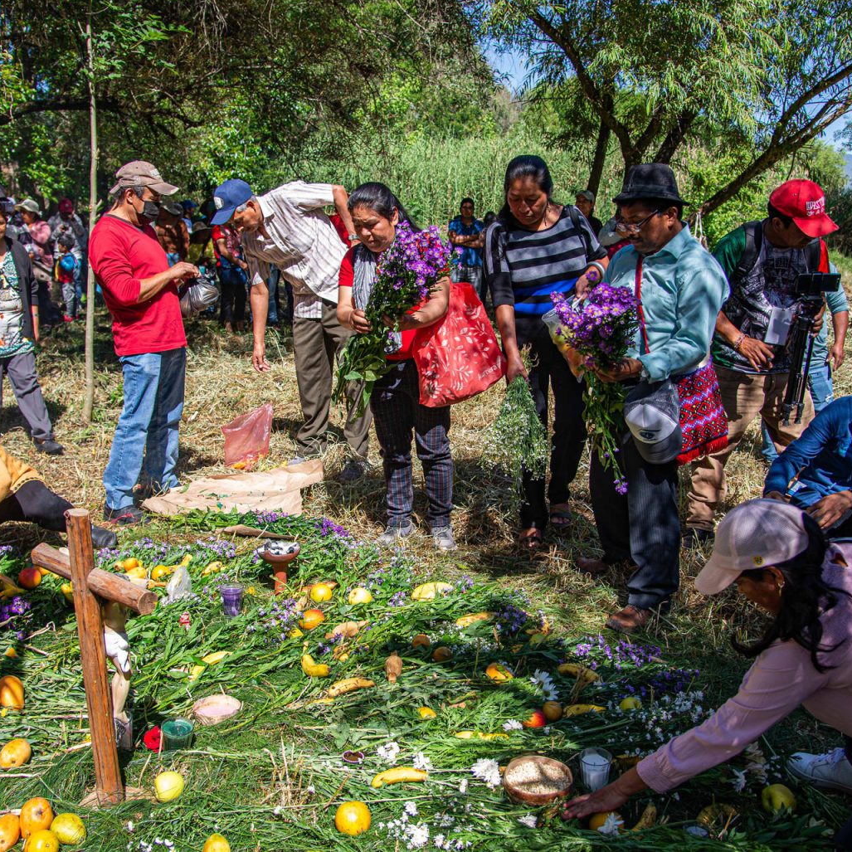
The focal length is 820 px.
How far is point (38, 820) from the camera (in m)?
2.873
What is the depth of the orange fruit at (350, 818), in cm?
282.8
